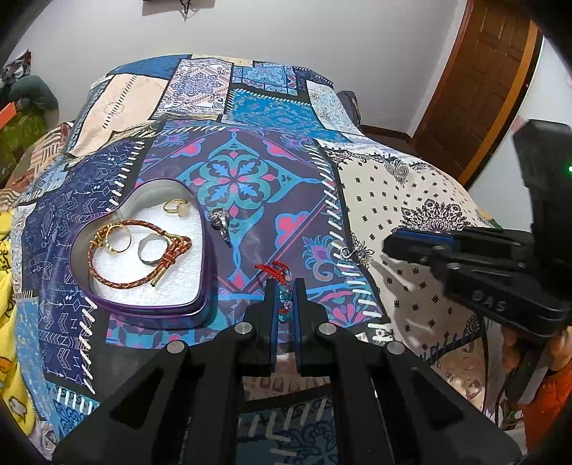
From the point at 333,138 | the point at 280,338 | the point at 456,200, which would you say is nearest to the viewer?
the point at 280,338

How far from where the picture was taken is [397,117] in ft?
5.45

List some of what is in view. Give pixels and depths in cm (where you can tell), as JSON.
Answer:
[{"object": "red-and-gold braided bracelet", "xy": [143, 258]}, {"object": "pale stone", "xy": [175, 206], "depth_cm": 13.5}, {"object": "patchwork bedspread", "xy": [250, 172], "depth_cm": 19.1}, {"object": "gold ring", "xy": [120, 241]}, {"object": "red cord bracelet", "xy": [275, 270]}, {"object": "small silver earring", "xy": [352, 252], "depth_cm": 19.2}]

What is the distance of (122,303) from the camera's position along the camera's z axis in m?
0.09

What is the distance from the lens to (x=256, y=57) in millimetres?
1023

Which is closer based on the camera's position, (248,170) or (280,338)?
(280,338)

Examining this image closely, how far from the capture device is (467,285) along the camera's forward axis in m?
0.07

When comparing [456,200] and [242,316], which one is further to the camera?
[456,200]

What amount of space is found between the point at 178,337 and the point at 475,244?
0.724 feet

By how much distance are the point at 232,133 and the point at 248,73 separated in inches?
17.41

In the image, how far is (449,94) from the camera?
3.990ft

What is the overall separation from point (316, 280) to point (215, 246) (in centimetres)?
7.9

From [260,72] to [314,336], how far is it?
0.68m

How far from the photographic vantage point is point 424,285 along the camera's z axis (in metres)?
0.17

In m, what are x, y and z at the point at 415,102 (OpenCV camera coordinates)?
(1.202, -1.192, 1.537)

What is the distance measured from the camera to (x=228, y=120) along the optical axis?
301 millimetres

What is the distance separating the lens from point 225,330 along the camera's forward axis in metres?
0.08

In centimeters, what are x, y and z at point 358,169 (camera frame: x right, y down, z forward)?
(8.1, -7.0, 23.6)
